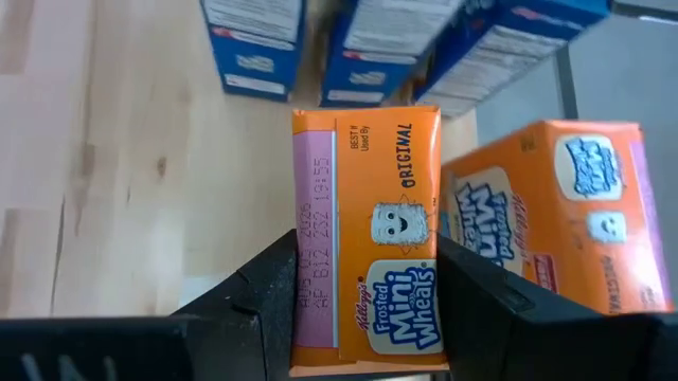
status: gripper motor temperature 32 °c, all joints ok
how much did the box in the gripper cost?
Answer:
i can't tell its price from the photo.
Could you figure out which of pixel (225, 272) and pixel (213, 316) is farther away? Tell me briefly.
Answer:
Between pixel (225, 272) and pixel (213, 316), the one lying at greater depth is pixel (225, 272).
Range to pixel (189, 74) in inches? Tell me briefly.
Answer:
The depth of pixel (189, 74) is 14.2 in.
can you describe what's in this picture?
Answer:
a black gripper holds a small orange frosted mini wheats box above a wooden surface, with another orange box and some blue boxes nearby.
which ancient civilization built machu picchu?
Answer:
the inca
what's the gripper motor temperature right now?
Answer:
the gripper motor is at 32 °c.
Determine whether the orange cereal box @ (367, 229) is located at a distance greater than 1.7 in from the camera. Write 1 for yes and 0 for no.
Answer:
1
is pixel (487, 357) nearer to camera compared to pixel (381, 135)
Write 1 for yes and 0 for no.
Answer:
1
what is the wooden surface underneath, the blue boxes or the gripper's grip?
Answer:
the wooden surface is under the blue boxes.
